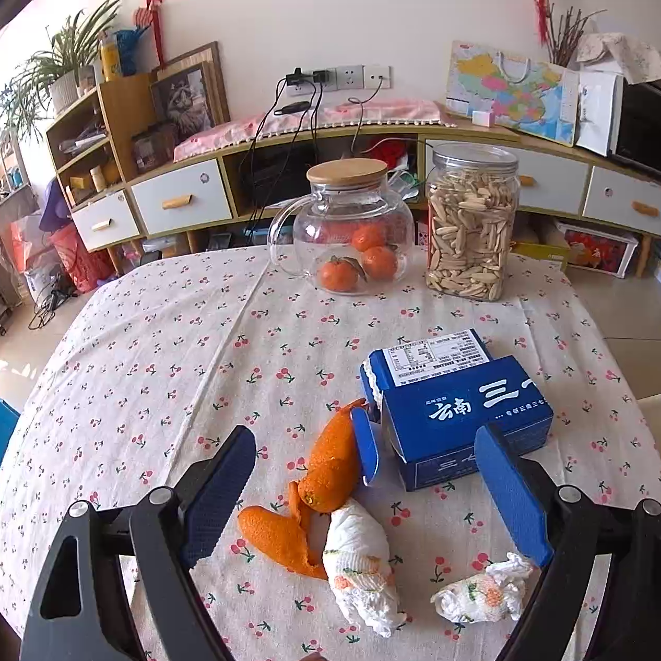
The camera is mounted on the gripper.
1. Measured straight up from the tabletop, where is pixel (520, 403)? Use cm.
4.0 cm
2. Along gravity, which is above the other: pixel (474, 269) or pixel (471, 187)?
pixel (471, 187)
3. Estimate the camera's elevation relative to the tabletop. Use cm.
21.3 cm
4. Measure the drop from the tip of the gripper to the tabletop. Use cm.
9.4 cm
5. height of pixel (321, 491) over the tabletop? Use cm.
2.3 cm
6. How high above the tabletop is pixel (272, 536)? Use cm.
2.0 cm
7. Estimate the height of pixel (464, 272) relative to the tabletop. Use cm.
2.8 cm
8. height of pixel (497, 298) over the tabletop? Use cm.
0.0 cm
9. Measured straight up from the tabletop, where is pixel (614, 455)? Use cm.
0.0 cm
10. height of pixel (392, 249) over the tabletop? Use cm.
3.9 cm
